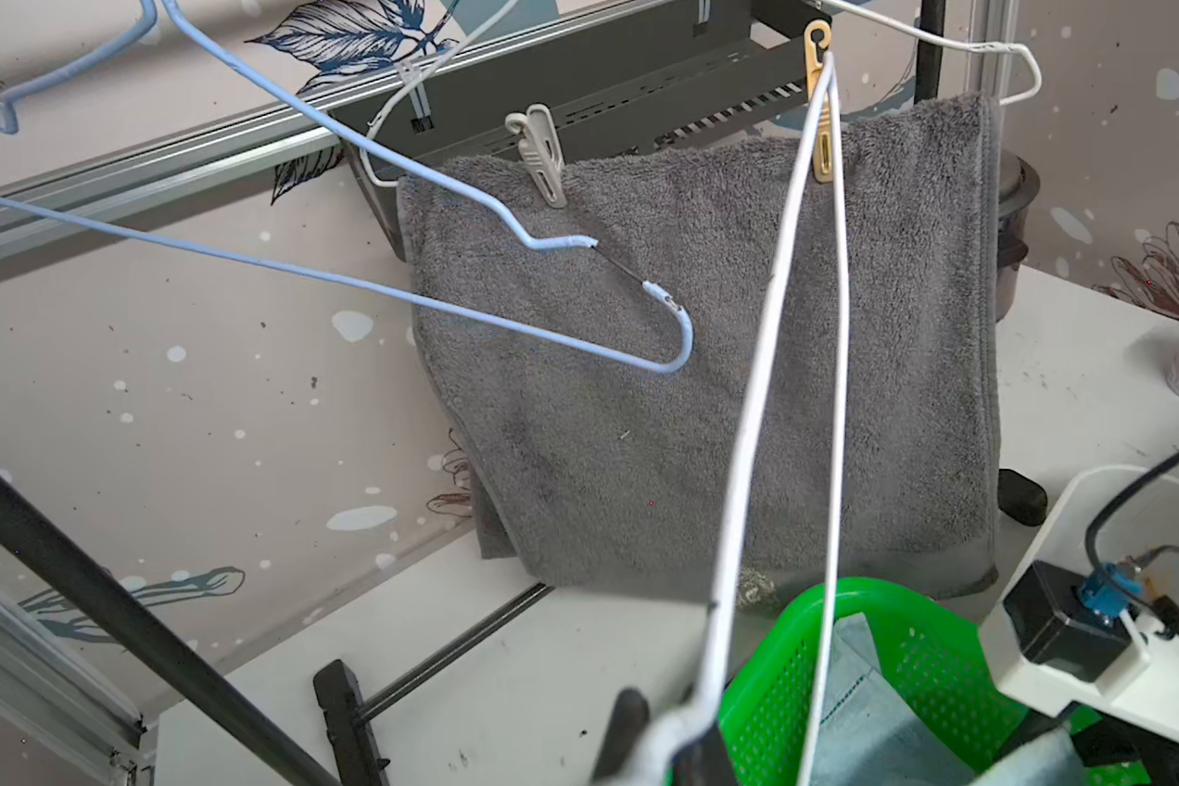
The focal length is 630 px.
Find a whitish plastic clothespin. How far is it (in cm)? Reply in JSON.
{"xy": [535, 128], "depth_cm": 35.3}
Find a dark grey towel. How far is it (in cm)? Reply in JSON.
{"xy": [597, 445], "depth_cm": 47.8}
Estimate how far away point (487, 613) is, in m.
0.602
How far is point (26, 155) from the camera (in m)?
0.426
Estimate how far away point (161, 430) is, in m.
0.537
